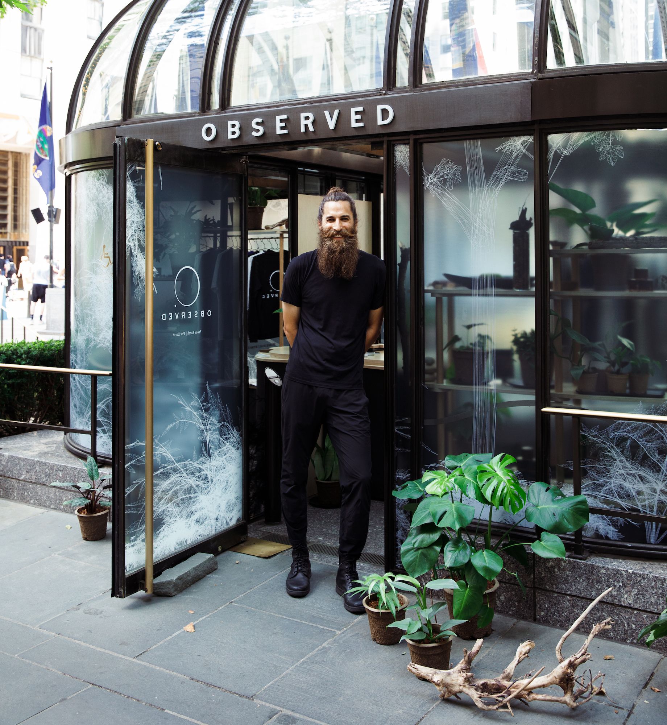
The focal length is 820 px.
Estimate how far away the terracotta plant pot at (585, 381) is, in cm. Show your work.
Opposite edges: (575, 382), (597, 382)
True span ≈ 10.9 cm
Apparent span = 597 - 575 = 22 px
Distance = focal length · true span / apparent span = 820 · 10.9 / 22 = 406.3 cm
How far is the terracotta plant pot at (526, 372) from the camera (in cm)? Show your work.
Opposite edges: (527, 353), (527, 387)
True span ≈ 17.8 cm
Apparent span = 387 - 353 = 34 px
Distance = focal length · true span / apparent span = 820 · 17.8 / 34 = 429.3 cm
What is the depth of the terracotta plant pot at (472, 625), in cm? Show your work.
Opposite edges: (496, 579), (461, 638)
True span ≈ 32.8 cm
Apparent span = √((496 - 461)² + (638 - 579)²) = 69 px
Distance = focal length · true span / apparent span = 820 · 32.8 / 69 = 389.8 cm
